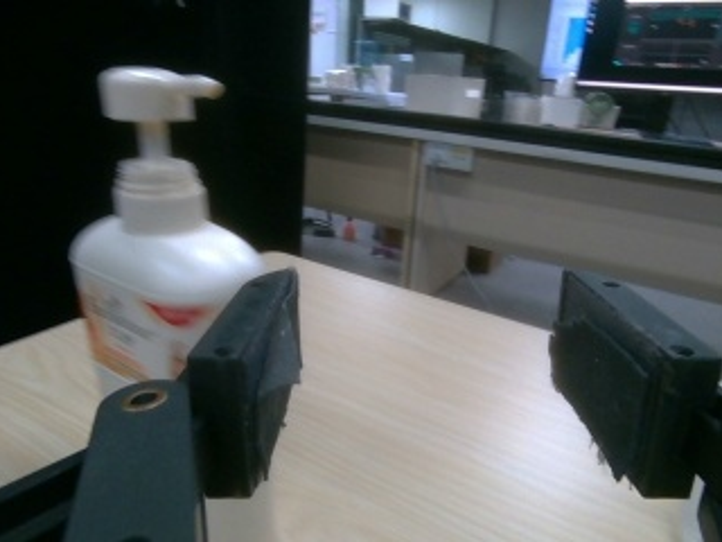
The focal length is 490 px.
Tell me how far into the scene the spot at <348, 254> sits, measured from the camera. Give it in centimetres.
250.3 cm

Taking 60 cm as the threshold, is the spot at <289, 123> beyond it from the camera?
Yes

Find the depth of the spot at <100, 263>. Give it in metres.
0.215 m

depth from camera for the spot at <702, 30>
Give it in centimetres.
152.7 cm

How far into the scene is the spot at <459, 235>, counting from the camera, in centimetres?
176.7 cm

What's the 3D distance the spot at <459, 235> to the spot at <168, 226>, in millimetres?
1619 mm

